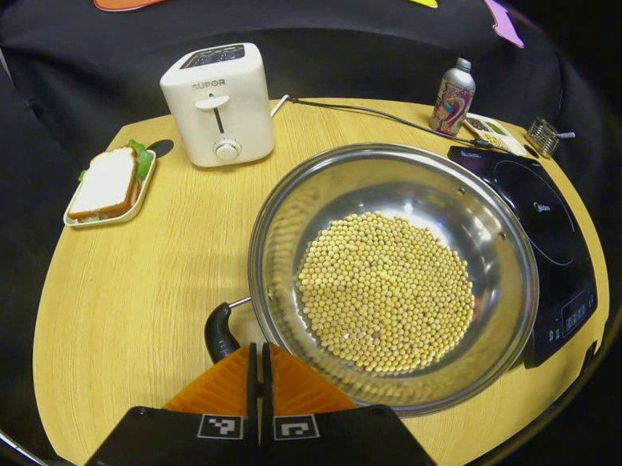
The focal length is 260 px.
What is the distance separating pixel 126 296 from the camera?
0.211 m

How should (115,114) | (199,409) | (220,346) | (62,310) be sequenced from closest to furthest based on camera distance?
(199,409) → (220,346) → (62,310) → (115,114)

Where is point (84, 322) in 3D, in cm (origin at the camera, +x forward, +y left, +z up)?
(18.4, 24.6, -11.4)

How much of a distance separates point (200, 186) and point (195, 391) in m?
0.280

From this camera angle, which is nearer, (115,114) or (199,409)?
(199,409)

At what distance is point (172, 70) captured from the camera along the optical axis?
211 millimetres

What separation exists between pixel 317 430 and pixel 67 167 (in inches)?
29.82

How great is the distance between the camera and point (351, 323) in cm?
20.9

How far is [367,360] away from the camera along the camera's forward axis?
188 millimetres

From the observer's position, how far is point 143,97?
383 millimetres

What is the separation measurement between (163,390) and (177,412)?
0.543 feet

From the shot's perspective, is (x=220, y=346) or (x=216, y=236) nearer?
(x=220, y=346)

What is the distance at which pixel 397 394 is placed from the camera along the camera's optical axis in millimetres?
152

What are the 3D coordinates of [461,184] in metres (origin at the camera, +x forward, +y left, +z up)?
(0.236, -0.162, 0.058)

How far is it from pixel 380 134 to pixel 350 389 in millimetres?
394

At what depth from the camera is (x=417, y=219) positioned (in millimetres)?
269

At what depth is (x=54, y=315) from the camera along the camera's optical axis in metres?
0.178

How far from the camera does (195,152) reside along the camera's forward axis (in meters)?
0.285

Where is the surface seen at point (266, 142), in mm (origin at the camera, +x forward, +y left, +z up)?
(304, 53, 132)

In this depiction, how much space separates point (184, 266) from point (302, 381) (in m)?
0.194

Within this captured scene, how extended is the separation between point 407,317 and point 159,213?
305 mm

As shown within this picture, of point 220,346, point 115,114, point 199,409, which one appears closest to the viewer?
point 199,409

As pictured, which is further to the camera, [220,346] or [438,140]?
[438,140]
